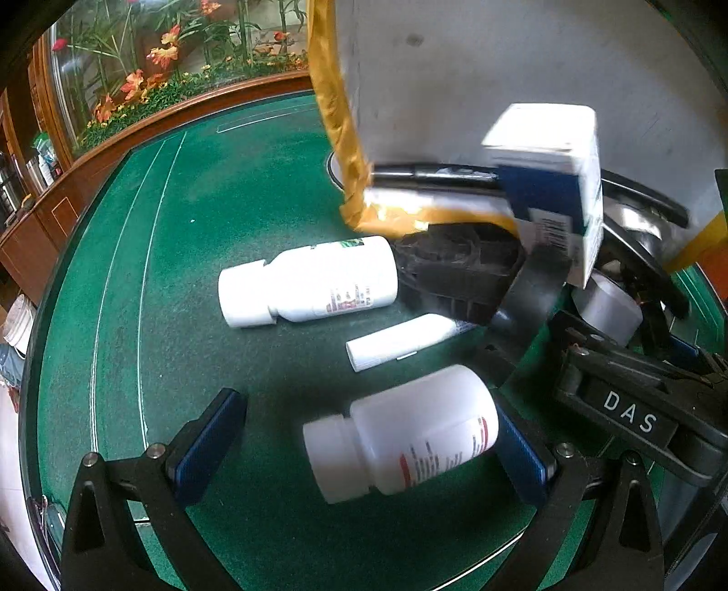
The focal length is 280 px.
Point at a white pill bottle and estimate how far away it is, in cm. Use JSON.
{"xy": [400, 432], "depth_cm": 7.9}
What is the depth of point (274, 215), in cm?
19.4
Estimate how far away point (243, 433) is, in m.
0.11
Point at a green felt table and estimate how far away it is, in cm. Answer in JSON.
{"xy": [182, 227], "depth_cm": 18.9}
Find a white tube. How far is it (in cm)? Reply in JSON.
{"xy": [400, 341], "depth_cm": 12.6}
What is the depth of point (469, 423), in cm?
8.1
